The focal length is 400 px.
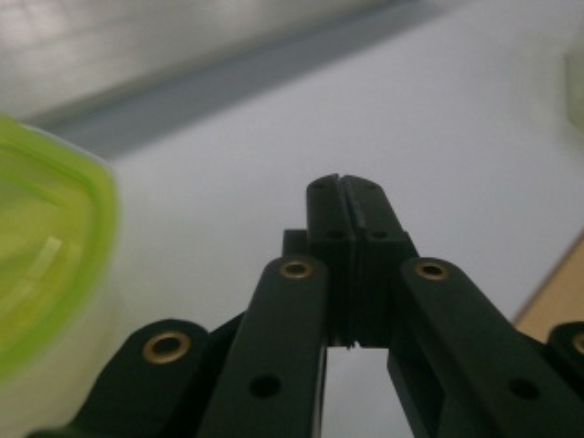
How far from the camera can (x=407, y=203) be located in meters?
0.231

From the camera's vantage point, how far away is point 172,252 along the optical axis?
199 mm

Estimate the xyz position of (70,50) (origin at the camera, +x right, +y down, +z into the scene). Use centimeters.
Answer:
(-14.3, -10.9, 26.3)

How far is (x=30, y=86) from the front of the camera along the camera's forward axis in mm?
239

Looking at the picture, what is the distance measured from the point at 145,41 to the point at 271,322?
0.270 metres

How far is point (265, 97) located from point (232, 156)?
0.198 ft

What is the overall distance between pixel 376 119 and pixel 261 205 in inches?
4.34

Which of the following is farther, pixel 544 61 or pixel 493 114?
pixel 544 61

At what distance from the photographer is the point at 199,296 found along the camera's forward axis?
187 mm

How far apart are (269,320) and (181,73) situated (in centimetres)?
24.3

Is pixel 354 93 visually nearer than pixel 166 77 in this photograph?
No

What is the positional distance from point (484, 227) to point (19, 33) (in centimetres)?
32.0

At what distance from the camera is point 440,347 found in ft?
0.197

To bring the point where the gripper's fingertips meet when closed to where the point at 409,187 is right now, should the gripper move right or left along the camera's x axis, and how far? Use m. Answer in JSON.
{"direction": "right", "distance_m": 0.056}

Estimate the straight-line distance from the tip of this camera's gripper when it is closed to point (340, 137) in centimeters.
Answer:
15.9

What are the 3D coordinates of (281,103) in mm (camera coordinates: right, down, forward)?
(-6, -80, 274)

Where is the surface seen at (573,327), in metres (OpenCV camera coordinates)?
(0.046, 0.018, 0.062)

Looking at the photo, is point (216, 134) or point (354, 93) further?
point (354, 93)

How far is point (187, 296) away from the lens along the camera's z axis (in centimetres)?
18.6

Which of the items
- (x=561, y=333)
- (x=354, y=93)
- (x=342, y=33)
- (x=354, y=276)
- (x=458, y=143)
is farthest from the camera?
(x=342, y=33)

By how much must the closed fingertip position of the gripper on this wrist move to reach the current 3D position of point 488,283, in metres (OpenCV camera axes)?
(0.088, 0.032, 0.093)

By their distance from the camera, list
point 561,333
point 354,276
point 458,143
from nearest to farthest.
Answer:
point 561,333, point 354,276, point 458,143

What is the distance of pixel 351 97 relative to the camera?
0.284 m

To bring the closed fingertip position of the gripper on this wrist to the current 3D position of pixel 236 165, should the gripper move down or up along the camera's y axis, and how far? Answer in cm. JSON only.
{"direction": "up", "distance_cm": 3.4}

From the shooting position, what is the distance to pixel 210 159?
0.238 m

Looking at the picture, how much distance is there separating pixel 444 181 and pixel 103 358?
207 mm

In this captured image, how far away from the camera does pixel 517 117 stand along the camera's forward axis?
0.290 metres
